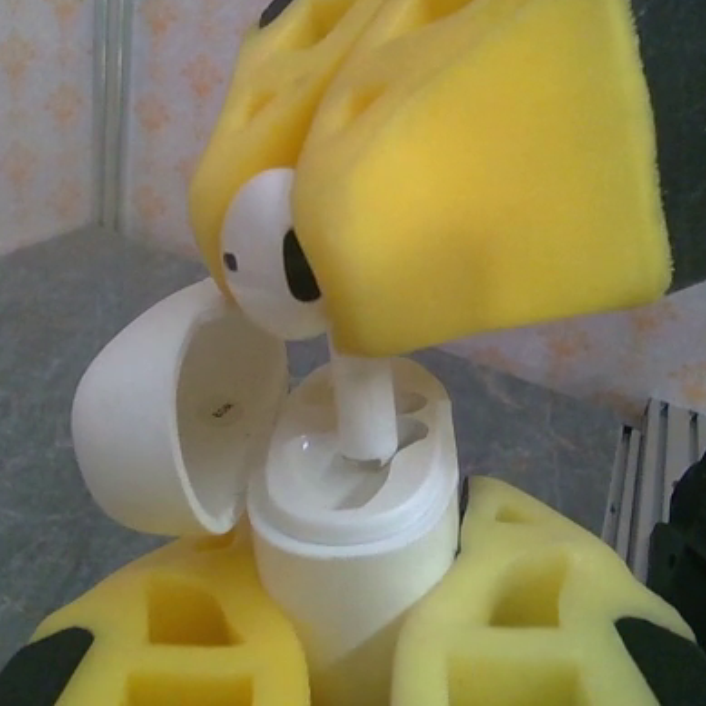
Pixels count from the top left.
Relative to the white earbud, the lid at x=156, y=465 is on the left in the image.
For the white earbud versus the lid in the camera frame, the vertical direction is up.
